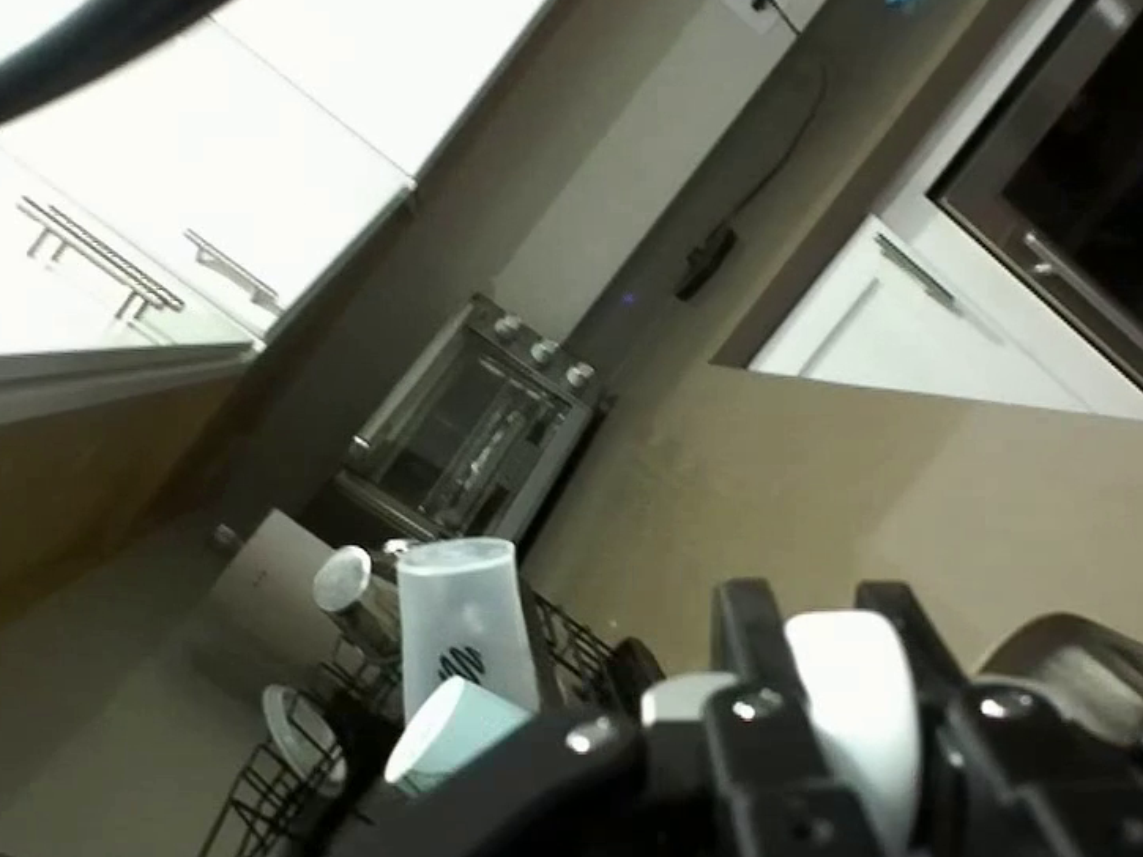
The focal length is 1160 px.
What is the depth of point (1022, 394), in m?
1.45
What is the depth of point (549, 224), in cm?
211.8
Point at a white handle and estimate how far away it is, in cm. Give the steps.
Pixel: (860, 703)
Opposite edges: (837, 610), (905, 851)
Apparent size = √((905 - 837)² + (851 - 610)²) = 250 px
Physical size ≈ 3.2 cm
Distance = focal length · physical size / apparent size = 1160 · 3.2 / 250 = 14.8 cm
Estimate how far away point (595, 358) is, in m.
2.05
